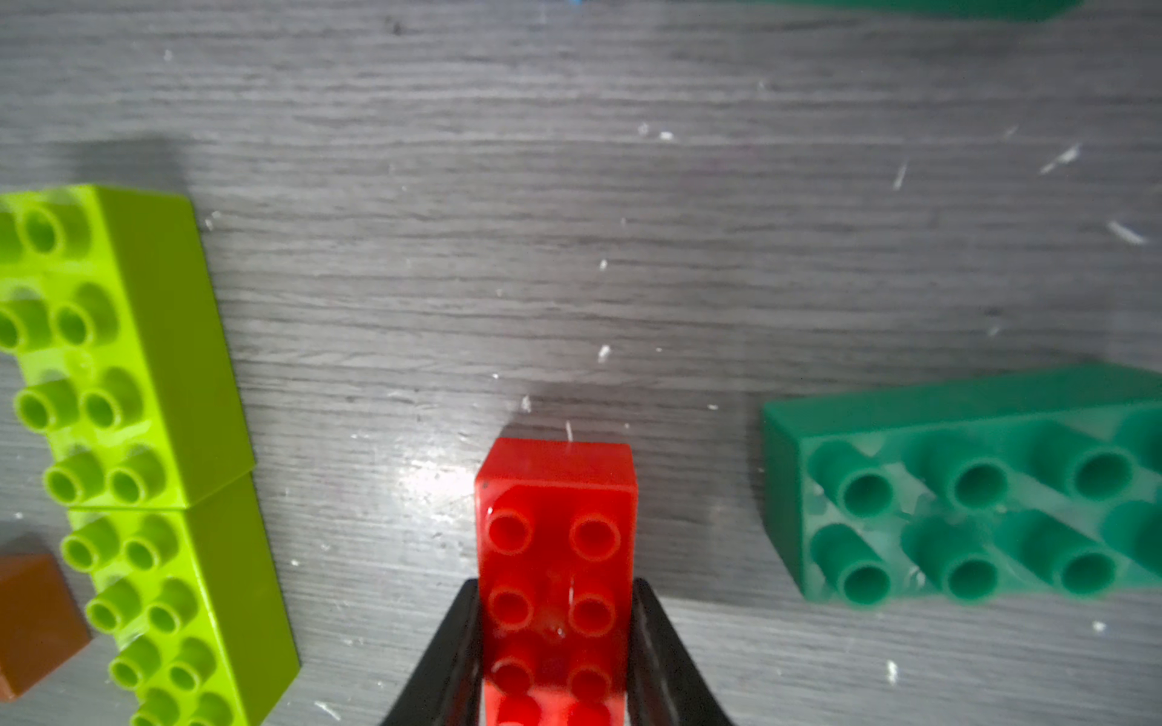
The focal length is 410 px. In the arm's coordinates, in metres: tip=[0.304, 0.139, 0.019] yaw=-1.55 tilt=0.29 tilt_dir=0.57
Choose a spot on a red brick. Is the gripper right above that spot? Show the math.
Red brick: at (558, 501)
Going straight down, the gripper lands at: (562, 598)
Gap right in the image ≈ 0.001 m
Gap up in the image ≈ 0.030 m
Image right, in the arm's axes = (cos(yaw), sin(yaw)) = (cos(-1.55), sin(-1.55)) = (0.021, -1.000)
Image up, in the arm's axes = (-sin(yaw), cos(yaw)) = (1.000, 0.021)
Move = gap right × image right + gap up × image up = 0.001 × (0.021, -1.000) + 0.030 × (1.000, 0.021) = (0.030, 0.000) m
New position = tip + move = (0.304, 0.139) + (0.030, 0.000) = (0.334, 0.139) m
Length of the move = √(0.030² + 0.000²) = 0.030 m
Lined up (within 0.02 m)? 0.030 ≥ 0.02, so no
